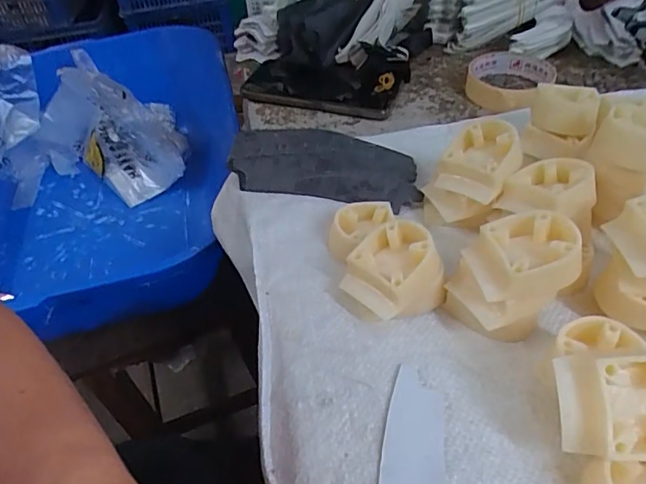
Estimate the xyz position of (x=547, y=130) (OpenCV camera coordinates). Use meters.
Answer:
(0.179, -0.089, 0.400)

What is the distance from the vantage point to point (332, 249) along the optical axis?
363mm

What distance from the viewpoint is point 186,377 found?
3.737 feet

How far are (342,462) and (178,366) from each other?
932mm

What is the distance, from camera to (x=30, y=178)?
2.885ft

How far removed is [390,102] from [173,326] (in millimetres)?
393

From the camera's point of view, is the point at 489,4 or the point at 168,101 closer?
the point at 489,4

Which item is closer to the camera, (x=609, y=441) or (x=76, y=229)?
(x=609, y=441)

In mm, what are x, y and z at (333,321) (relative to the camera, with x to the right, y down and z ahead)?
(7, 52, 329)

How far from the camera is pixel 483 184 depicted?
1.147 ft

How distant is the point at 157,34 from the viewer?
33.41 inches

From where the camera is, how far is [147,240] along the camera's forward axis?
75.5cm

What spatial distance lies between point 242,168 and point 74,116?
21.72 inches

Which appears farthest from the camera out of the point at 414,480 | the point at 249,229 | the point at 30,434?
the point at 249,229

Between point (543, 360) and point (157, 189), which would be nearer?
point (543, 360)

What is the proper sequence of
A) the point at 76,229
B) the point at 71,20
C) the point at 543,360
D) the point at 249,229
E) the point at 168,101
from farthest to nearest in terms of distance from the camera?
the point at 71,20, the point at 168,101, the point at 76,229, the point at 249,229, the point at 543,360

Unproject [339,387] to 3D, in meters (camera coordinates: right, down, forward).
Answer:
(0.010, 0.086, 0.296)

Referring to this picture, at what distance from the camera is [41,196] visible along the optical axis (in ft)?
2.786

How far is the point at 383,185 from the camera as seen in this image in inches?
16.10

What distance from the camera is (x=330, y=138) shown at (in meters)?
0.451

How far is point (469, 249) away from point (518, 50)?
1.252 feet

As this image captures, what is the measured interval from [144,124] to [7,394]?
23.44 inches

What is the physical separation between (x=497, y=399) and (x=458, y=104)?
13.28 inches
